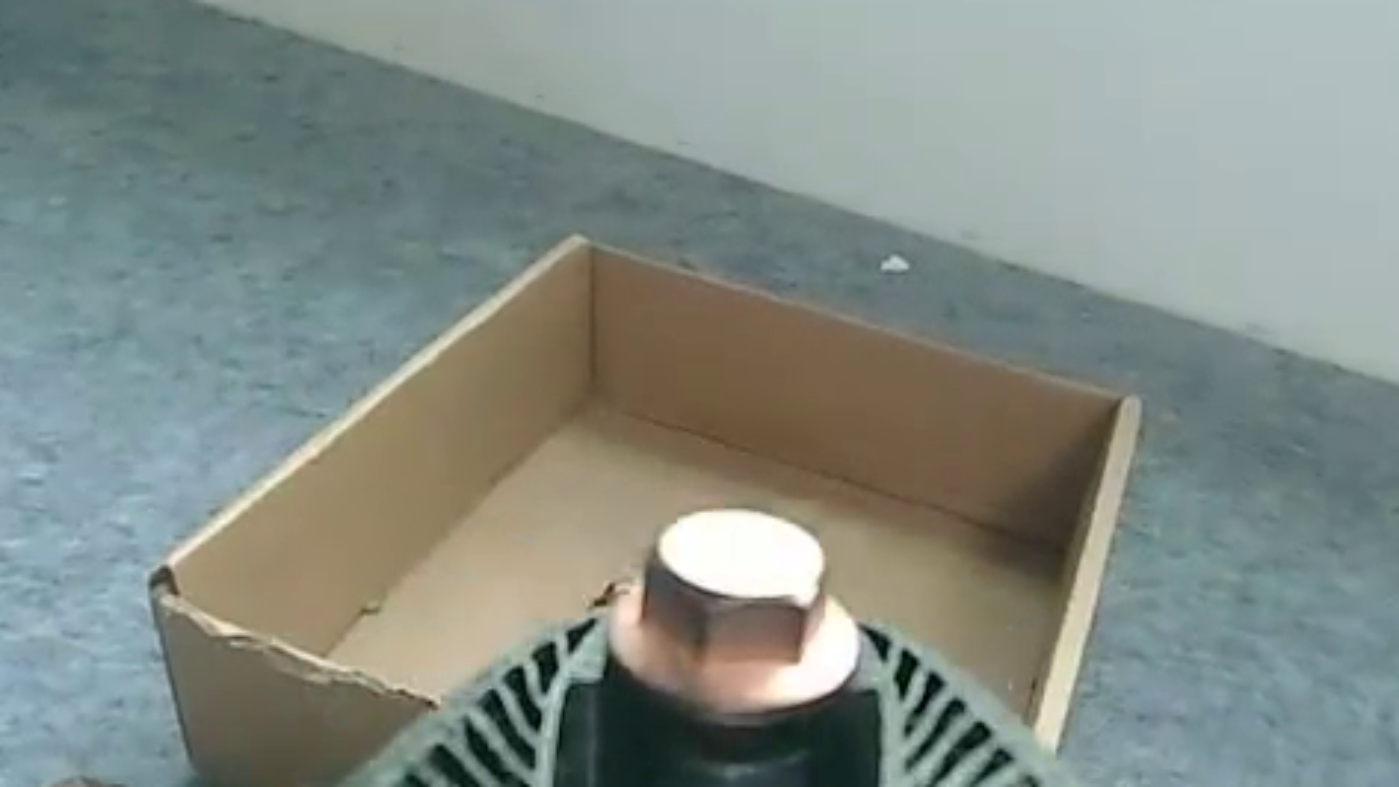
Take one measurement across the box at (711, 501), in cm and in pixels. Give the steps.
Real size ≈ 19.3 cm
Endpoints: (179, 549), (1128, 464)
Size in pixels = √((1128 − 179)² + (549 − 464)²) = 953 px
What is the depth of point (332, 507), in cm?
27.7
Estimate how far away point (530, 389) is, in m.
0.343
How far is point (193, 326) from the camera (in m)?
0.391
